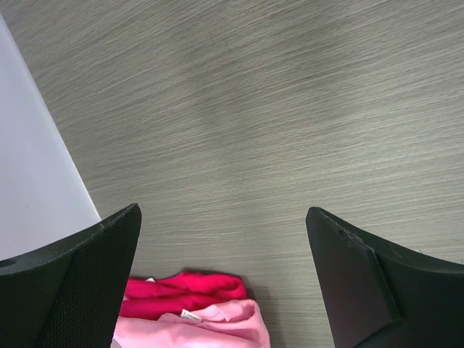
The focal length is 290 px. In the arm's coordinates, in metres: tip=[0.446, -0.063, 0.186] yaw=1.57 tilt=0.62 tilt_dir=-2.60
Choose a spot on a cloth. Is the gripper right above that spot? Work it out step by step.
Cloth: pixel (191, 291)
Where the gripper would land: (282, 140)
Gap right in the picture ≈ -0.118 m
Gap up in the picture ≈ -0.235 m
Picture right, in the arm's axes = (cos(yaw), sin(yaw)) = (cos(1.57), sin(1.57)) = (0.001, 1.000)
Picture up, in the arm's axes = (-sin(yaw), cos(yaw)) = (-1.000, 0.001)
Move = gap right · picture right + gap up · picture up = -0.118 · (0.001, 1.000) + (-0.235) · (-1.000, 0.001) = (0.235, -0.118) m
New position = tip + move = (0.446, -0.063) + (0.235, -0.118) = (0.681, -0.181) m
Distance to move = √(0.235² + (-0.118)²) = 0.263 m
Lined up (within 0.02 m)? 0.263 ≥ 0.02, so no
